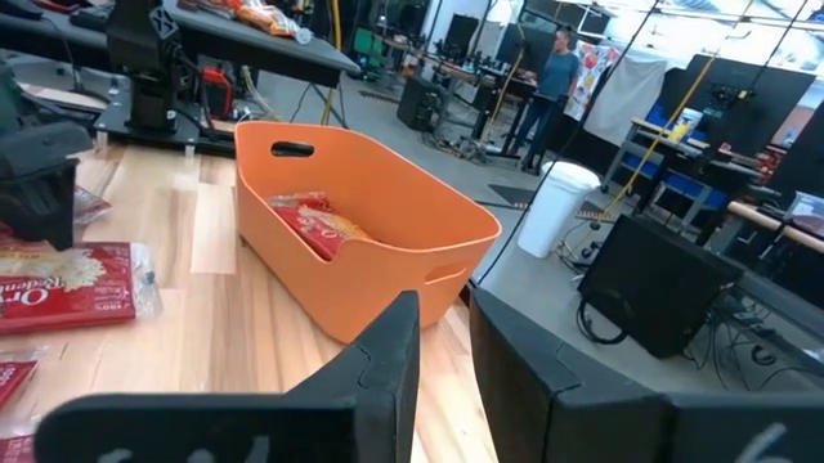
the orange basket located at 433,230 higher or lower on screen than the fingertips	higher
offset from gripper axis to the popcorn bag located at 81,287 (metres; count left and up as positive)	+0.273, -0.101
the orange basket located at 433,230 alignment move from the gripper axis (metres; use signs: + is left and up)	-0.017, -0.110
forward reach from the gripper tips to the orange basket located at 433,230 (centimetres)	35.4
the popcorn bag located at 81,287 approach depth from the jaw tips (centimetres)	19.8
